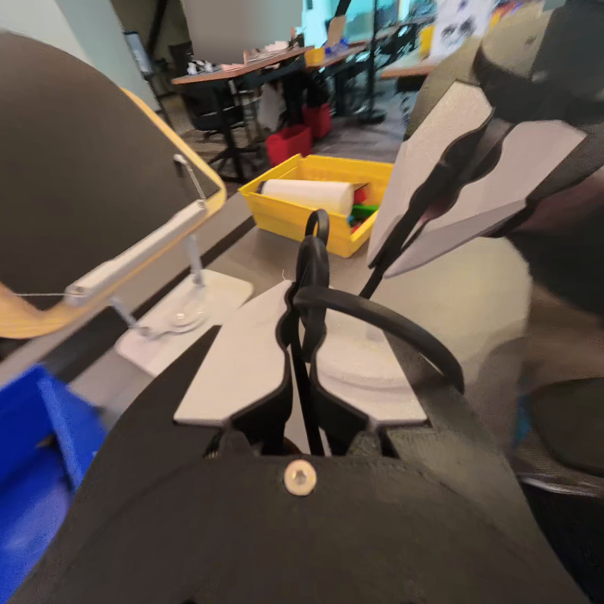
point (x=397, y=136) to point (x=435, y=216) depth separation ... 273 centimeters
